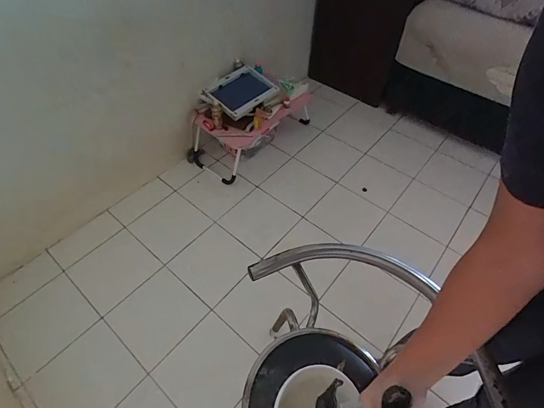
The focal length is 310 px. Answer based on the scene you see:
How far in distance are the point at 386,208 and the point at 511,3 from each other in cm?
127.4

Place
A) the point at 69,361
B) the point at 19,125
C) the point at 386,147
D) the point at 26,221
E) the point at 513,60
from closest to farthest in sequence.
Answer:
1. the point at 19,125
2. the point at 69,361
3. the point at 26,221
4. the point at 513,60
5. the point at 386,147

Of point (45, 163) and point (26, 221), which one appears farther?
point (26, 221)

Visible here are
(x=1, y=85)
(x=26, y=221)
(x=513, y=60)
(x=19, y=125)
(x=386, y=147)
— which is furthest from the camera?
(x=386, y=147)

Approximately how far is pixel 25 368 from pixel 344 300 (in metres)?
1.397

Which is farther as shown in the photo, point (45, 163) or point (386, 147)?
point (386, 147)

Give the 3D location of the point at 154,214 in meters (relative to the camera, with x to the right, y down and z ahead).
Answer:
(-0.607, 0.055, 1.610)

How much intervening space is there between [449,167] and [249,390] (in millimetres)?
1747

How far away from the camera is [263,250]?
152.3 centimetres

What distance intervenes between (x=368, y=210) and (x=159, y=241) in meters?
1.085

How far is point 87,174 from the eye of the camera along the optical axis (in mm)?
1408

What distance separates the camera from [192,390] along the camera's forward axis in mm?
1127

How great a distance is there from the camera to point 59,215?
1484 mm

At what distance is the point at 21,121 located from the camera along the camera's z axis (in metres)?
1.112

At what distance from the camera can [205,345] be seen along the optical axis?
1.230 metres

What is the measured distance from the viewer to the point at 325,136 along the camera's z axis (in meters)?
2.143

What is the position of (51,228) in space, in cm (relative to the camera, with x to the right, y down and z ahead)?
(-105.8, 11.8, 150.1)

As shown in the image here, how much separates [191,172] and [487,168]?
177.7cm

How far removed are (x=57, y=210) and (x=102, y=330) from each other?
59.4cm

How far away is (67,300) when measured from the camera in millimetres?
1352

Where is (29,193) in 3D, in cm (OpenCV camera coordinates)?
(-103.3, -4.6, 133.0)

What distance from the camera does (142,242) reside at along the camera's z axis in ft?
5.109

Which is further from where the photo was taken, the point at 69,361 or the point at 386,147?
the point at 386,147
